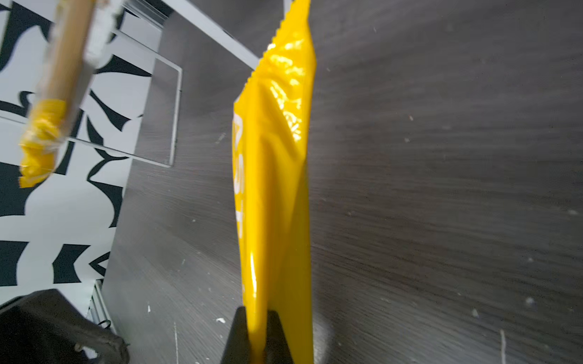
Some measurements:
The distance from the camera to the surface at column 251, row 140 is 9 centimeters.
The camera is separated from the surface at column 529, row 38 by 14 centimeters.
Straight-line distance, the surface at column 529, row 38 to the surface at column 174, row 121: 46 centimeters.
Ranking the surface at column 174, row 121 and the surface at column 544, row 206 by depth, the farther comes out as the surface at column 174, row 121.
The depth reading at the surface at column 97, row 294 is 57 centimeters.
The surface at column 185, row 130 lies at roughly 41 centimeters from the camera.
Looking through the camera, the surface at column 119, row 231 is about 56 centimeters away.
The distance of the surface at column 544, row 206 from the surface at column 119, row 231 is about 71 centimeters.
